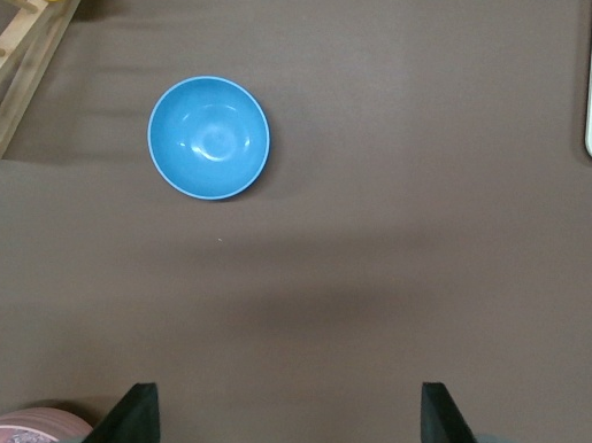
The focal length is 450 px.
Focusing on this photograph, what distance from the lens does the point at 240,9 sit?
52.6 cm

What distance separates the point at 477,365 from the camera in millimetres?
585

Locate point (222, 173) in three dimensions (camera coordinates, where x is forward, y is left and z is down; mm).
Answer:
(547, 89, -58)

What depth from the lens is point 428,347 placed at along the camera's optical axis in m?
0.584

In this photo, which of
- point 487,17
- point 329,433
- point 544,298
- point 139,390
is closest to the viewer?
point 139,390

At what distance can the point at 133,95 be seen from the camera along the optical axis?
1.799 ft

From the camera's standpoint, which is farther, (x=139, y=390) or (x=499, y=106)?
(x=499, y=106)

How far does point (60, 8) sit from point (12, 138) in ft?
0.560

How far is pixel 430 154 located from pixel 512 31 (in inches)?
6.80

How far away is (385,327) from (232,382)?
21.9cm

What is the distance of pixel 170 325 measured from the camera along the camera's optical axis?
59.5cm

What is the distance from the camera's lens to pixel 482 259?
56.1 cm

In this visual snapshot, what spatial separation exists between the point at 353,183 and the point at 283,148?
0.317 feet

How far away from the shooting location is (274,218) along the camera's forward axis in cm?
56.5

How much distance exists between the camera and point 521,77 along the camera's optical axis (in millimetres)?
523

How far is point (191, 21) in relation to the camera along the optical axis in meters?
0.531

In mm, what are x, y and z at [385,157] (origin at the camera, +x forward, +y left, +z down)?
(546, -111, -79)

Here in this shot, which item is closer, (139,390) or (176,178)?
(139,390)

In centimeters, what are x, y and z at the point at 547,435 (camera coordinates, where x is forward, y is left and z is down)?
(59.8, -35.2, 30.0)

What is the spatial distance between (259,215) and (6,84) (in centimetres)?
33.8

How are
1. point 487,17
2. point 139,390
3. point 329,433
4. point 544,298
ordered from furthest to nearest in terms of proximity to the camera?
point 329,433 → point 544,298 → point 487,17 → point 139,390

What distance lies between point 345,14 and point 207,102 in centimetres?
19.3

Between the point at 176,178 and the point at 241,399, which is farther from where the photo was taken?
the point at 241,399
